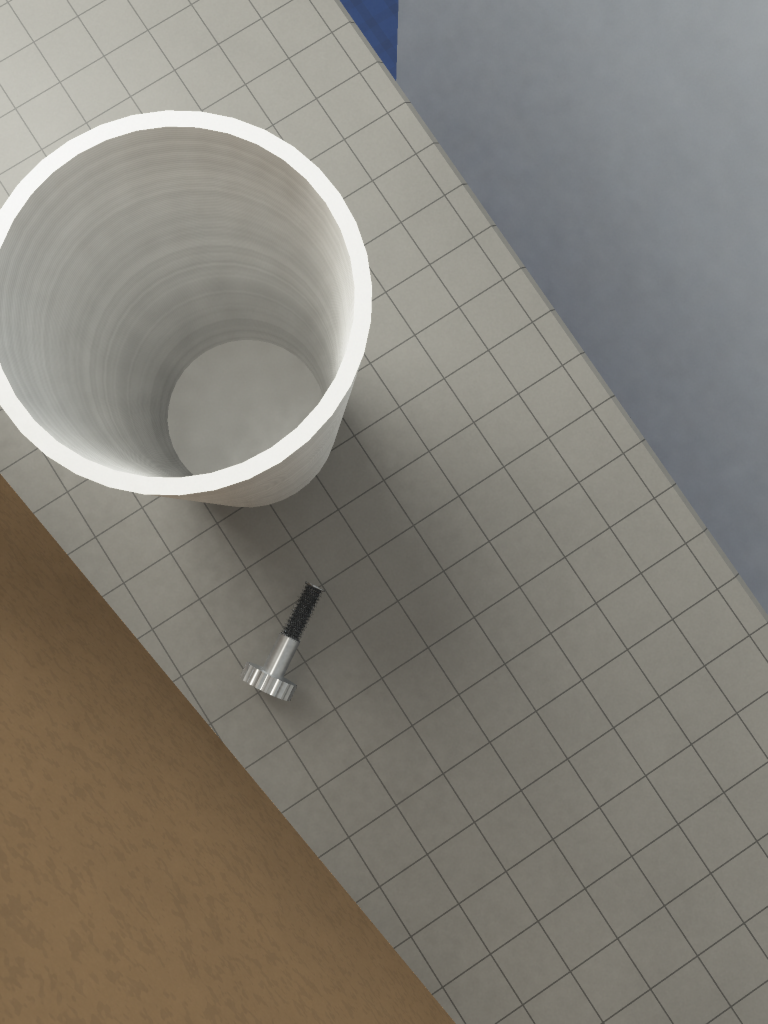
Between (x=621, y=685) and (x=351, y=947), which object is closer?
(x=351, y=947)

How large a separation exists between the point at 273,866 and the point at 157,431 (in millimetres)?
110

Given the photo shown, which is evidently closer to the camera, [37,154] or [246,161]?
[246,161]

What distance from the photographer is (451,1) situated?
692 millimetres

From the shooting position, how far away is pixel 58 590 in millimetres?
221

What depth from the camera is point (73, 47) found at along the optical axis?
0.899 ft

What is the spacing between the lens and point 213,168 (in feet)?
0.594

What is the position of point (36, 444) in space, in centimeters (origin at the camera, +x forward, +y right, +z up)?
(16.2, -5.9, 1.1)

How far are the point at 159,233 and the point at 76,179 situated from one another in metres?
0.029

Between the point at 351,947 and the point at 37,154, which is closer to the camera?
the point at 351,947

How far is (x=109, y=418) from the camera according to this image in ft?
0.693

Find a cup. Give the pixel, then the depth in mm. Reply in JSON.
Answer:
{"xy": [181, 309], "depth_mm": 233}

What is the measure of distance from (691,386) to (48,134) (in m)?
0.541

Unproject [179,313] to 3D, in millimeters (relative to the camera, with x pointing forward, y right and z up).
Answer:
(234, -50, 49)

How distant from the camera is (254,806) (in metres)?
0.229

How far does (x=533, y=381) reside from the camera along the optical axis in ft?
0.861

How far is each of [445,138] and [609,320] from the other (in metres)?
0.241

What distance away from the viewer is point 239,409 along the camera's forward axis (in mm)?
257
